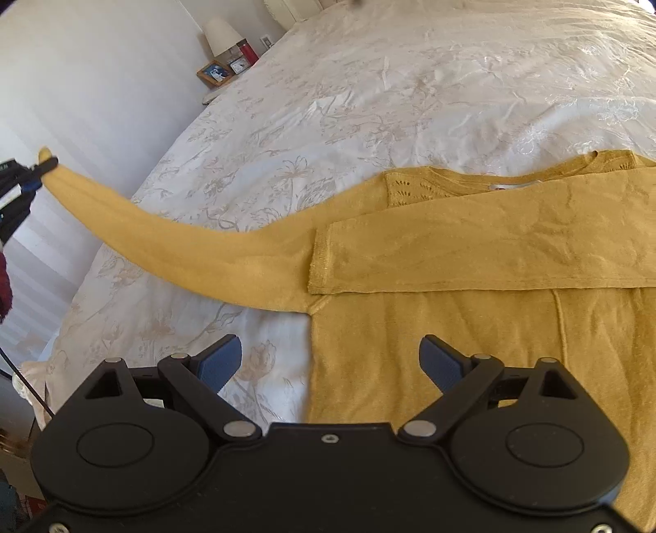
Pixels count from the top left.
Out of the spot at (345, 362) and the spot at (376, 51), the one further from the camera is the spot at (376, 51).
Out of the spot at (303, 103) and the spot at (350, 322), the one further from the camera is the spot at (303, 103).
The depth of the spot at (279, 376) is 255mm.
The distance from the spot at (304, 361) to the spot at (279, 376) is 28mm.
